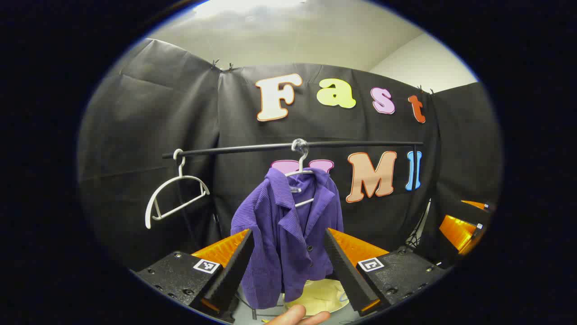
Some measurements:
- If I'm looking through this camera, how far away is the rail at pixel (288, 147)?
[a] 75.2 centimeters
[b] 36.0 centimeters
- b
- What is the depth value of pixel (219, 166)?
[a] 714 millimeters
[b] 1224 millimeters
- a
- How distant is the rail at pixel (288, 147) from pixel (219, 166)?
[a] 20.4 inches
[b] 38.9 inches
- a
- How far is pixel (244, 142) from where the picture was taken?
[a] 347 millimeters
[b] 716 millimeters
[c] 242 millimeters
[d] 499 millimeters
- b
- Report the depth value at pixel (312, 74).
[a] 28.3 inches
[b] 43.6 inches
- a
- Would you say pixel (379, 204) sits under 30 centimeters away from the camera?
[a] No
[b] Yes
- a
